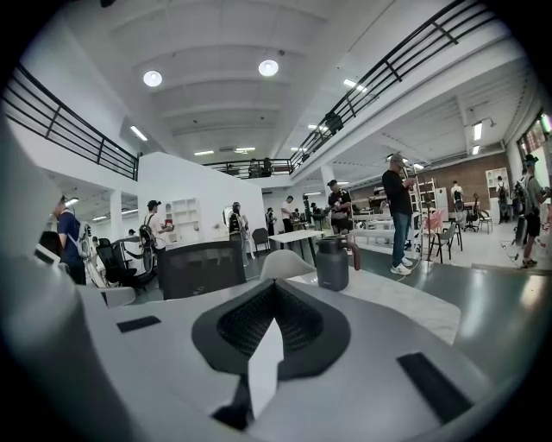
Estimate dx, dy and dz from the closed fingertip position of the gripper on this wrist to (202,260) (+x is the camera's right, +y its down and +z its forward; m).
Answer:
(-0.366, 0.152, 0.471)

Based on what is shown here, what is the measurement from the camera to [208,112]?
13.736 feet

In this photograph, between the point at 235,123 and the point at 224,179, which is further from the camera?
the point at 235,123

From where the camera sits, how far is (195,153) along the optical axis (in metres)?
6.510

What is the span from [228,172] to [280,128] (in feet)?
10.793

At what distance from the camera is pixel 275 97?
414.8 cm

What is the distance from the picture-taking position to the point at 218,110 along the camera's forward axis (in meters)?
4.226

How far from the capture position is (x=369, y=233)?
8.739 feet

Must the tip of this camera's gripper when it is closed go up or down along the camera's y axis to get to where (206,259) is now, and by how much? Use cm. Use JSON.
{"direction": "down", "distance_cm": 14.7}

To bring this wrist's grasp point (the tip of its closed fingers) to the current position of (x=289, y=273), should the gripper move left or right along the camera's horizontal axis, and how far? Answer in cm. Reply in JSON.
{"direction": "right", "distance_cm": 9.1}

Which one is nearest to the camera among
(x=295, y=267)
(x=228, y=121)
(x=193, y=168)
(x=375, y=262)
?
(x=295, y=267)

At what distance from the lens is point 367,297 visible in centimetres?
34.9

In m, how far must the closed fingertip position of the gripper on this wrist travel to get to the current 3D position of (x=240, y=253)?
0.580

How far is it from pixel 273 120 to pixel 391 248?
684.5 centimetres

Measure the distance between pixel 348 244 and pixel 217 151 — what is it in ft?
28.416

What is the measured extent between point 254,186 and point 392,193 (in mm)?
3174

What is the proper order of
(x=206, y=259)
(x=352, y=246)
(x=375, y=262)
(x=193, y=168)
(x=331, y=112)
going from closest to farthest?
(x=352, y=246) < (x=206, y=259) < (x=375, y=262) < (x=331, y=112) < (x=193, y=168)

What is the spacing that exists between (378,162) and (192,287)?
5404mm

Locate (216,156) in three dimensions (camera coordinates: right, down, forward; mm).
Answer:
(-3790, -3851, 7148)

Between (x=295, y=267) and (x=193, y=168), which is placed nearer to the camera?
(x=295, y=267)

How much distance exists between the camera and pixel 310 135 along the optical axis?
12.215 feet

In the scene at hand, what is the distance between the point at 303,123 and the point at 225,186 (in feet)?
15.315

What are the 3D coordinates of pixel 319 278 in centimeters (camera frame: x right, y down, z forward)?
(16.0, 22.6, 45.8)

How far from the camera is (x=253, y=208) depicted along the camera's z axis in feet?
11.664

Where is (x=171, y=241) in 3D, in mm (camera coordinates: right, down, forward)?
(-2689, 562, 2734)

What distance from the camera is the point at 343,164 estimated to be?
371.4 centimetres
